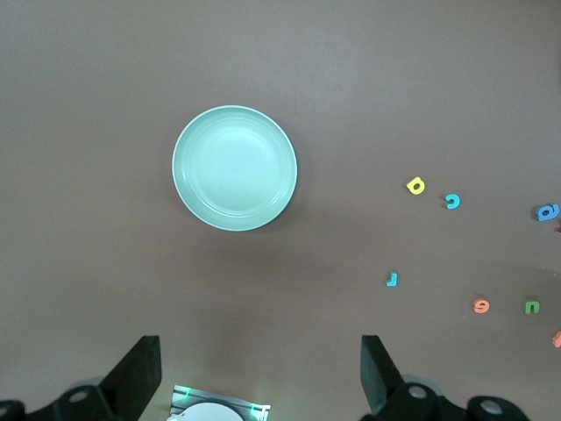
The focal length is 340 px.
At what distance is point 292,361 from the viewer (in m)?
0.649

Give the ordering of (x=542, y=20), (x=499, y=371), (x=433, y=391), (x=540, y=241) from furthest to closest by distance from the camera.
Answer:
(x=499, y=371) > (x=540, y=241) > (x=542, y=20) > (x=433, y=391)

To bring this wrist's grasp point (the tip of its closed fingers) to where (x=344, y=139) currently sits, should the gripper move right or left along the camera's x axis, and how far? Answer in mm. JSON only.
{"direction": "right", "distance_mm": 107}

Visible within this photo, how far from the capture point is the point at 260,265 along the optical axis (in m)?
0.600

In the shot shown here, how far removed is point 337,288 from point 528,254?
0.330 meters

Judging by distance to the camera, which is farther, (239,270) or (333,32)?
(239,270)

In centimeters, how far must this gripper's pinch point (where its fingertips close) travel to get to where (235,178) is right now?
41.6

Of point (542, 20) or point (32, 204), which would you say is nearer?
point (542, 20)

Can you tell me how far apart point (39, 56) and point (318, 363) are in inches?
27.79

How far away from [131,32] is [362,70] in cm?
35.6

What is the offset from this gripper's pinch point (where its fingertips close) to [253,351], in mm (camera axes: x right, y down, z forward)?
(-46, 198, 481)

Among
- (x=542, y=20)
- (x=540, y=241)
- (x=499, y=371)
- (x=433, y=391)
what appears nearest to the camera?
(x=433, y=391)

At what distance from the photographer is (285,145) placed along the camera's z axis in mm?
529

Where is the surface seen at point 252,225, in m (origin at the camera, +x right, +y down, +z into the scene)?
(-0.050, 0.019, 0.557)

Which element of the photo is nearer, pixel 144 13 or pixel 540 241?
pixel 144 13

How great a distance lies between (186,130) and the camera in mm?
518

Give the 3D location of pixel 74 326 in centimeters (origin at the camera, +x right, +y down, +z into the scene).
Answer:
(-40.1, 21.6, 64.8)

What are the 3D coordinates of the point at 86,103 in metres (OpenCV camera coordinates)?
(-0.317, -0.178, 0.542)

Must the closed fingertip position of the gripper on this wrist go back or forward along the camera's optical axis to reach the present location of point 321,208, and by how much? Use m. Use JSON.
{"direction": "forward", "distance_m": 0.407}

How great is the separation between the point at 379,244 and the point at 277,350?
278mm

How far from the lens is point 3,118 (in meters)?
0.553

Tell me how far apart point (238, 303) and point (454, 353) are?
0.414 m

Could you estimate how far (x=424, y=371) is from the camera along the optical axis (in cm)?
64.3

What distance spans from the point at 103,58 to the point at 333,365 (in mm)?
662

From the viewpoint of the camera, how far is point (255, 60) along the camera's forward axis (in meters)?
0.517

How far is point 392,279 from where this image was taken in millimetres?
593

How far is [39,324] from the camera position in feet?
2.130
